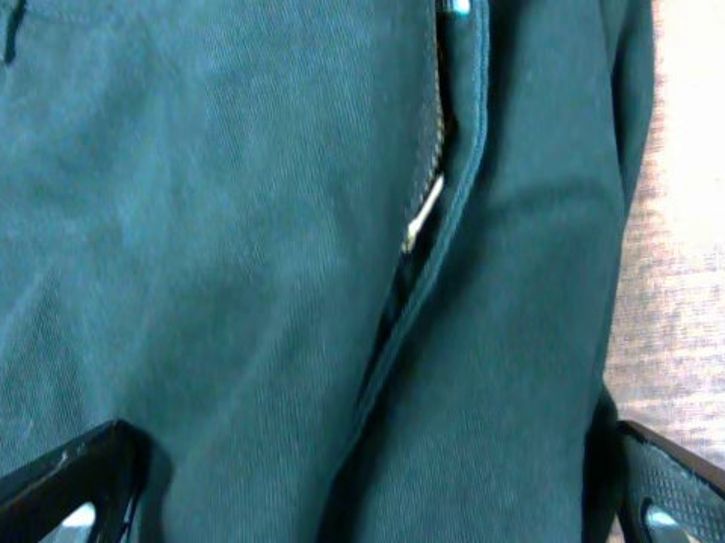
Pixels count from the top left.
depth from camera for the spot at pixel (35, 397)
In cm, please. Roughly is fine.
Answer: approx. 12 centimetres
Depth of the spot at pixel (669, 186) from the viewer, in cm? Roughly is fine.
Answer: approx. 11 centimetres
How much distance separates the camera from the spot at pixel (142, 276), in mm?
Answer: approx. 117 millimetres
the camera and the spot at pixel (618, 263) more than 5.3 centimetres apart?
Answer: yep
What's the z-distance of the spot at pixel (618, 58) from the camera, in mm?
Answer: approx. 108 millimetres
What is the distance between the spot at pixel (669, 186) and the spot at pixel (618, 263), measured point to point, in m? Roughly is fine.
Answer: approx. 0.03 metres
